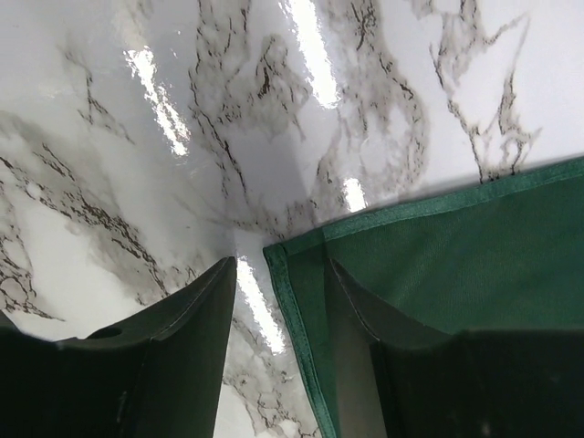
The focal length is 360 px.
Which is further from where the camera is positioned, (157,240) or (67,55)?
(157,240)

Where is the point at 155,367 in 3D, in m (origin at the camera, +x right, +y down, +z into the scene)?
(-0.027, 0.027, 0.068)

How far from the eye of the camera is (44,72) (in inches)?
4.67

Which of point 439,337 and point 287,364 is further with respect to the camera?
point 287,364

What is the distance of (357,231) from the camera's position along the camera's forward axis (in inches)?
6.04

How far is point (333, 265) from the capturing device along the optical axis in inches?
5.47

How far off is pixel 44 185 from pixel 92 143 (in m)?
0.026

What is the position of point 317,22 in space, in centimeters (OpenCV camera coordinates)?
(0.8, -6.8, 12.0)

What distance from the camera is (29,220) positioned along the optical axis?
13.8 centimetres

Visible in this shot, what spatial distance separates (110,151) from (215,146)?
38 mm

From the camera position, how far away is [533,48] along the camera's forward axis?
0.428 ft

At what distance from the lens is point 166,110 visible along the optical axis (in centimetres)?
12.7

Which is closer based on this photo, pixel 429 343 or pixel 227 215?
pixel 429 343

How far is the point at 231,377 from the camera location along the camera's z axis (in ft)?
0.589

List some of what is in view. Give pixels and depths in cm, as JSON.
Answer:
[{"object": "napkin", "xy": [456, 246], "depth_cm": 16.1}]

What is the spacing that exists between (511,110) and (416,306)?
3.72 inches

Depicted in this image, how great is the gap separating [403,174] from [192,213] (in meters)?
0.087

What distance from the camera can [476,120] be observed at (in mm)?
139
